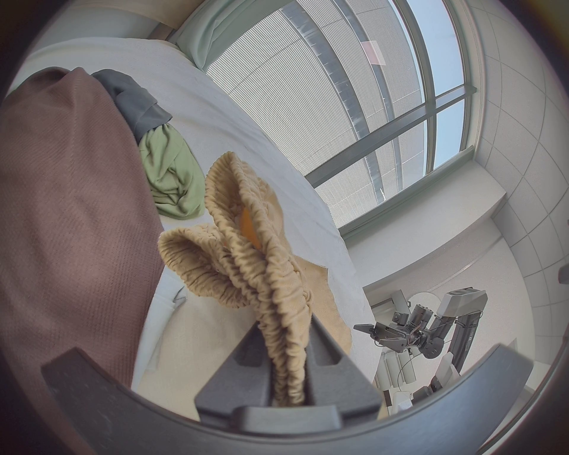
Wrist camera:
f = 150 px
Prompt: i need the depth for the spot at pixel (167,297)
Response: 0.11 meters.

Prompt: Which of the spot at pixel (336,150) and the spot at pixel (391,196) is at the greater distance from the camera?
Response: The spot at pixel (391,196).

Prompt: Camera distance of the spot at pixel (223,116)?
Response: 0.45 meters.

Prompt: Between the spot at pixel (364,247) and the spot at pixel (288,161), how far is it?
Response: 1.59 meters.

